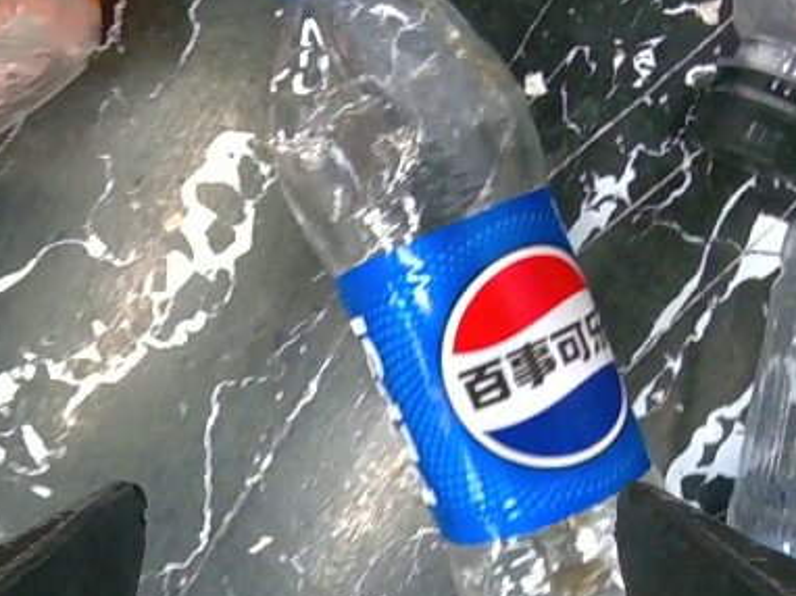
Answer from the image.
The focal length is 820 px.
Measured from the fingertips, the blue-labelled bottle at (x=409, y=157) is 8.5 cm away.
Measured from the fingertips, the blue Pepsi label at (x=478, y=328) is 6.0 cm away.
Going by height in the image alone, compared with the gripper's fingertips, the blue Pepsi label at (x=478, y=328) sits higher.
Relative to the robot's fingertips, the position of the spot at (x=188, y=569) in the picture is lower.
